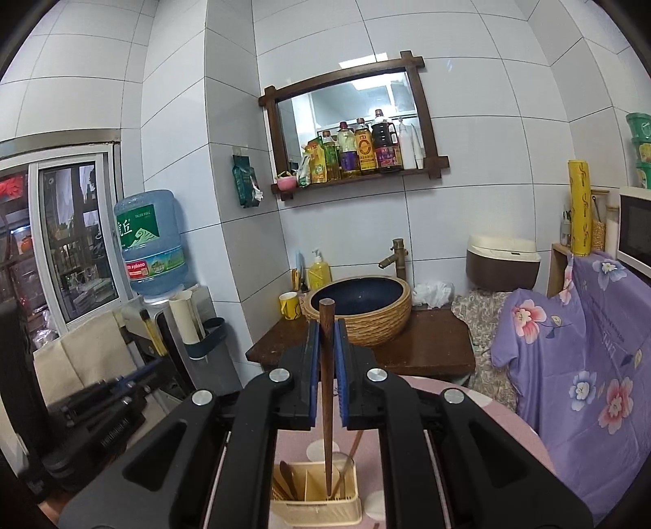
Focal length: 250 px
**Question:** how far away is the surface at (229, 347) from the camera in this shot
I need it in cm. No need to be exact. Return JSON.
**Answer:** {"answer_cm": 100}

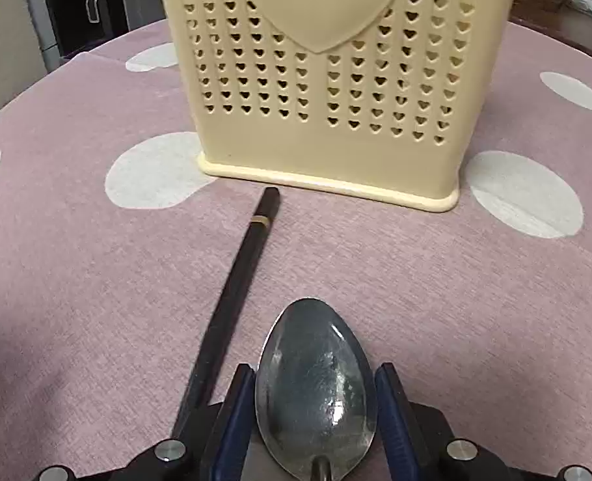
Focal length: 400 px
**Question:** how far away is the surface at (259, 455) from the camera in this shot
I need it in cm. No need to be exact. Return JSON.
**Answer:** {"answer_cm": 11}

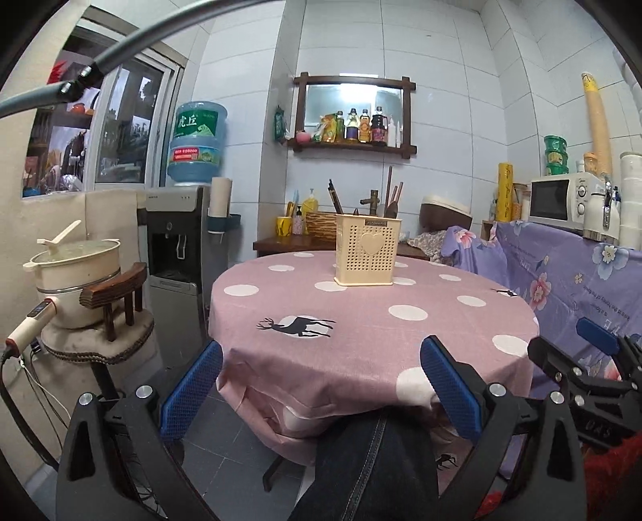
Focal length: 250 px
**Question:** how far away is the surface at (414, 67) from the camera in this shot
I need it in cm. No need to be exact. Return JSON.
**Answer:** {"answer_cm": 115}

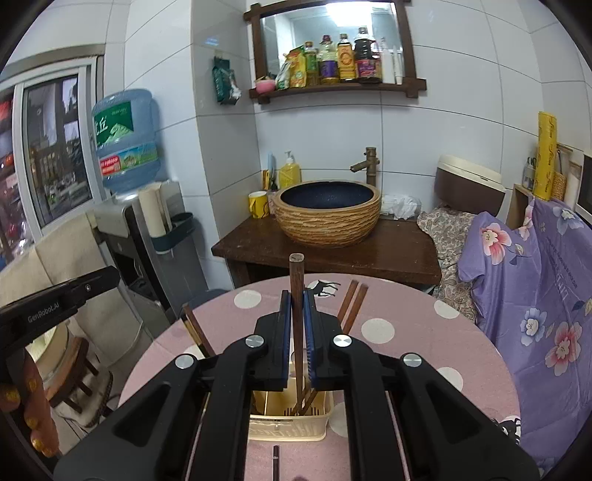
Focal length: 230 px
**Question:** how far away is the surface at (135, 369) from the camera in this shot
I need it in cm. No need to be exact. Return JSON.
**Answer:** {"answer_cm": 35}

